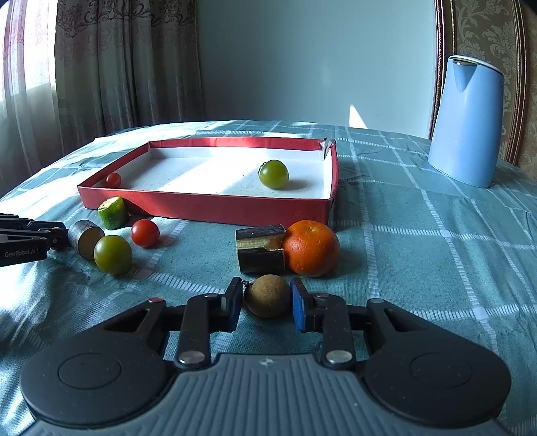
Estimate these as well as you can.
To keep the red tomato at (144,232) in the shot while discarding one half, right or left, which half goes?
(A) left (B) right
(B) right
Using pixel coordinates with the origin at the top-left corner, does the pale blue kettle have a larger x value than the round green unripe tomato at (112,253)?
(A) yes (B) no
(A) yes
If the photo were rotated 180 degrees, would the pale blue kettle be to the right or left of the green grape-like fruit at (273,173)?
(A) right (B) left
(B) left
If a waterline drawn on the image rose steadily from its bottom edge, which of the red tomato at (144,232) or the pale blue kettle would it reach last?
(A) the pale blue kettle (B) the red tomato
(A) the pale blue kettle
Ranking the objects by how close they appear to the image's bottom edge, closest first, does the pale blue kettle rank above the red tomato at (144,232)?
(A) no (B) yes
(A) no
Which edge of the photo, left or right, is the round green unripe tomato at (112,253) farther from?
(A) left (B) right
(B) right
